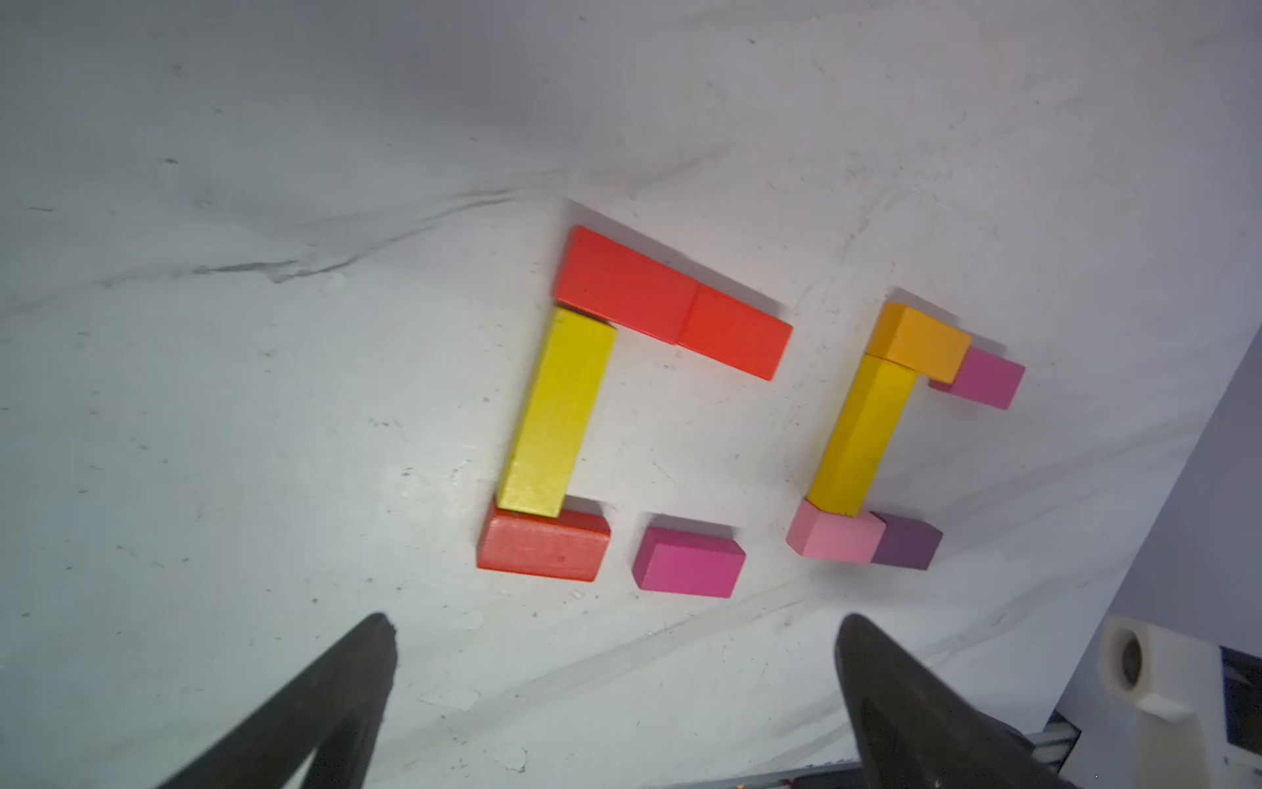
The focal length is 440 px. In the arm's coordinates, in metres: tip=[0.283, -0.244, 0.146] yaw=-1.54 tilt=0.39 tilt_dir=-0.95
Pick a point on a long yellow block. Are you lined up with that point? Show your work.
Long yellow block: at (567, 376)
Where the gripper would land: (540, 444)
Gap right in the picture ≈ 0.013 m
Gap up in the picture ≈ 0.029 m
Picture right, in the arm's axes = (cos(yaw), sin(yaw)) = (cos(-1.54), sin(-1.54)) = (0.031, -1.000)
Picture up, in the arm's axes = (-sin(yaw), cos(yaw)) = (1.000, 0.031)
Move = gap right · picture right + gap up · picture up = 0.013 · (0.031, -1.000) + 0.029 · (1.000, 0.031) = (0.029, -0.012) m
New position = tip + move = (0.283, -0.244) + (0.029, -0.012) = (0.312, -0.256) m
Length of the move = √(0.029² + (-0.012)²) = 0.031 m
Lined up (within 0.02 m)? 0.031 ≥ 0.02, so no
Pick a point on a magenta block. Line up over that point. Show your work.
Magenta block: at (685, 563)
Where the gripper would land: (540, 444)
Gap right in the picture ≈ 0.077 m
Gap up in the picture ≈ -0.076 m
Picture right, in the arm's axes = (cos(yaw), sin(yaw)) = (cos(-1.54), sin(-1.54)) = (0.031, -1.000)
Picture up, in the arm's axes = (-sin(yaw), cos(yaw)) = (1.000, 0.031)
Move = gap right · picture right + gap up · picture up = 0.077 · (0.031, -1.000) + (-0.076) · (1.000, 0.031) = (-0.074, -0.079) m
New position = tip + move = (0.283, -0.244) + (-0.074, -0.079) = (0.209, -0.323) m
Length of the move = √((-0.074)² + (-0.079)²) = 0.108 m
Lined up before moving (within 0.02 m)? 0.108 ≥ 0.02, so no
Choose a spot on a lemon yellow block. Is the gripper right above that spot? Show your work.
Lemon yellow block: at (883, 382)
Where the gripper would land: (540, 444)
Gap right in the picture ≈ 0.195 m
Gap up in the picture ≈ 0.011 m
Picture right, in the arm's axes = (cos(yaw), sin(yaw)) = (cos(-1.54), sin(-1.54)) = (0.031, -1.000)
Picture up, in the arm's axes = (-sin(yaw), cos(yaw)) = (1.000, 0.031)
Move = gap right · picture right + gap up · picture up = 0.195 · (0.031, -1.000) + 0.011 · (1.000, 0.031) = (0.017, -0.195) m
New position = tip + move = (0.283, -0.244) + (0.017, -0.195) = (0.300, -0.439) m
Length of the move = √(0.017² + (-0.195)²) = 0.196 m
Lined up (within 0.02 m)? 0.196 ≥ 0.02, so no
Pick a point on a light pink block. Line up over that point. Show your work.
Light pink block: at (825, 535)
Where the gripper would land: (540, 444)
Gap right in the picture ≈ 0.171 m
Gap up in the picture ≈ -0.078 m
Picture right, in the arm's axes = (cos(yaw), sin(yaw)) = (cos(-1.54), sin(-1.54)) = (0.031, -1.000)
Picture up, in the arm's axes = (-sin(yaw), cos(yaw)) = (1.000, 0.031)
Move = gap right · picture right + gap up · picture up = 0.171 · (0.031, -1.000) + (-0.078) · (1.000, 0.031) = (-0.073, -0.173) m
New position = tip + move = (0.283, -0.244) + (-0.073, -0.173) = (0.210, -0.417) m
Length of the move = √((-0.073)² + (-0.173)²) = 0.188 m
Lined up before moving (within 0.02 m)? 0.188 ≥ 0.02, so no
